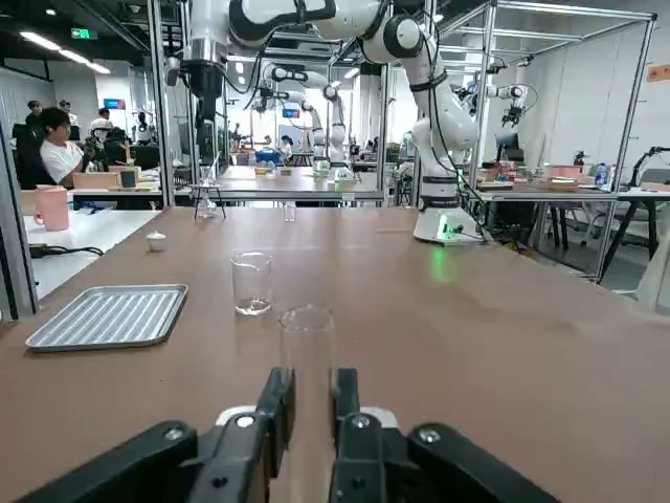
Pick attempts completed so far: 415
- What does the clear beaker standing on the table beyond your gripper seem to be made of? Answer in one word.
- Glass
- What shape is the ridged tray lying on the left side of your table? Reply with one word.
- Rectangular
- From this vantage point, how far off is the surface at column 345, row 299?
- 32.3 inches.
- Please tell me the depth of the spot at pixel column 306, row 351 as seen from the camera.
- 5.3 inches.
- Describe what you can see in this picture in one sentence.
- My black gripper holds a clear cylindrical vessel over a brown table with a beaker and a ridged tray on it, while a white robot arm stands across the table and people and other robot arms are in the lab behind.
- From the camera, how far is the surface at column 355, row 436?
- 4.0 inches.
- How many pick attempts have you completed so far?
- 415 pick attempts
